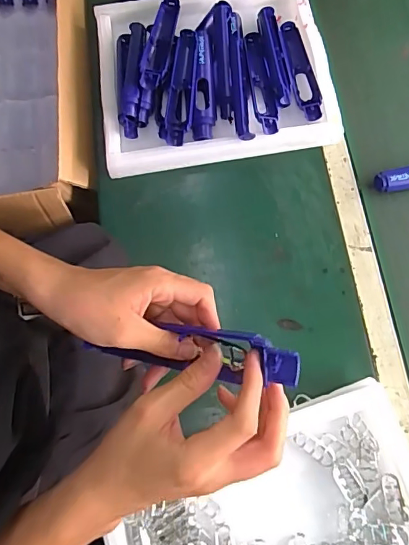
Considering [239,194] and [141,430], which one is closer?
[141,430]

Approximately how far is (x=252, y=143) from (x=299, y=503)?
0.448 m

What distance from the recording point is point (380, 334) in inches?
24.90

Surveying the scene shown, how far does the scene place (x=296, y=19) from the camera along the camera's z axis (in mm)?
643

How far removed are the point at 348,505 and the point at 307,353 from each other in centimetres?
16.5

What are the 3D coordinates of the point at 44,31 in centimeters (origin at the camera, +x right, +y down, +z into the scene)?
(-28.7, -43.2, 73.4)

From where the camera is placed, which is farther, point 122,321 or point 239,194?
point 239,194

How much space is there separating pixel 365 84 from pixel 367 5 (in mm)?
138

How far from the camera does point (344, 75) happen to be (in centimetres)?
68.3

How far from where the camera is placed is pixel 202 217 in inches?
26.18

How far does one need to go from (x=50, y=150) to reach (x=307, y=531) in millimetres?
616

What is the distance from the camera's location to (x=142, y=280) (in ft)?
1.168

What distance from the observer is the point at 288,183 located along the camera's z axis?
655 mm

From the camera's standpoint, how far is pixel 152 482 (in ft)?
1.098

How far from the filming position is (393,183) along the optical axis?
0.639 m

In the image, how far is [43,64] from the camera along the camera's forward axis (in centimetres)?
71.9

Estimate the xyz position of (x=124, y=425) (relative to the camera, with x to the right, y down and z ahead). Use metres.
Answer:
(-0.053, 0.098, 0.345)

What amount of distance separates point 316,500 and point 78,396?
311 millimetres

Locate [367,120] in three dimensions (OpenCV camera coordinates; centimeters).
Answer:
(27.0, -25.4, 68.8)

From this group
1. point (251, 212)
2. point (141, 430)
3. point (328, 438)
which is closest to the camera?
point (141, 430)

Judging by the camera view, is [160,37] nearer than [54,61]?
Yes

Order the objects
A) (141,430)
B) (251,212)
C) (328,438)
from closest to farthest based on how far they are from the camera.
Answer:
(141,430), (328,438), (251,212)

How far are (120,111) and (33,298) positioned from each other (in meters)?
0.380
